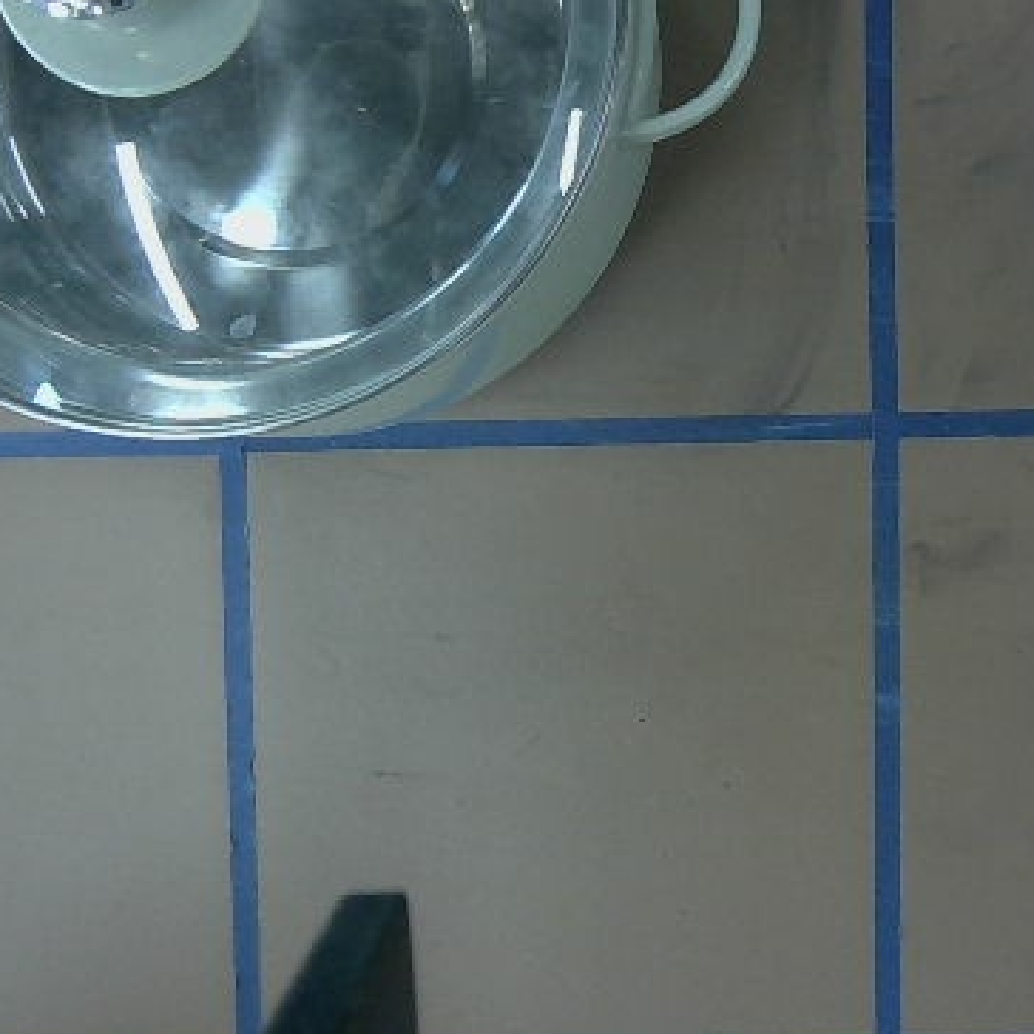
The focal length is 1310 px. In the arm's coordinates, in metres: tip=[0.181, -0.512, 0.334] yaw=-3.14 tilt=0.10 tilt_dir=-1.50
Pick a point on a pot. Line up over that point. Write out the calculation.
Pot: at (305, 49)
Spot straight below the gripper: (749, 590)
Gap right in the picture ≈ -0.143 m
Gap up in the picture ≈ 0.186 m
Picture right, in the arm's axes = (cos(yaw), sin(yaw)) = (cos(-3.14), sin(-3.14)) = (-1.000, -0.002)
Picture up, in the arm's axes = (-sin(yaw), cos(yaw)) = (0.002, -1.000)
Move = gap right · picture right + gap up · picture up = -0.143 · (-1.000, -0.002) + 0.186 · (0.002, -1.000) = (0.143, -0.186) m
New position = tip + move = (0.181, -0.512) + (0.143, -0.186) = (0.324, -0.698) m
Distance to move = √(0.143² + (-0.186)²) = 0.235 m
Lined up before moving (within 0.02 m)? 0.235 ≥ 0.02, so no
